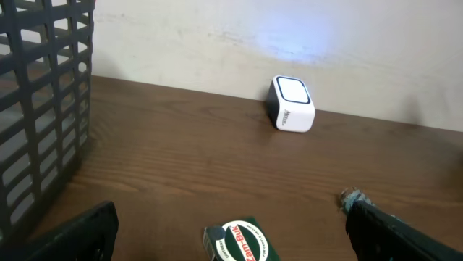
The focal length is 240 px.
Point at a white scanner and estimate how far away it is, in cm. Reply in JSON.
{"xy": [292, 114], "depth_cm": 49.6}
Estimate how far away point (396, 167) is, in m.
0.501
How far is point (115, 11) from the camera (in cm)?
48.5
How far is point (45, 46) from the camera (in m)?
0.170
